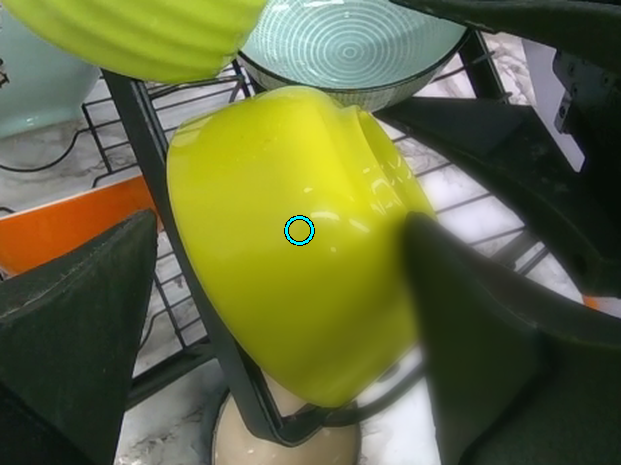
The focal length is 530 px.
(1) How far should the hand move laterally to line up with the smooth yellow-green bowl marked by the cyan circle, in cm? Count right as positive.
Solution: 0.6
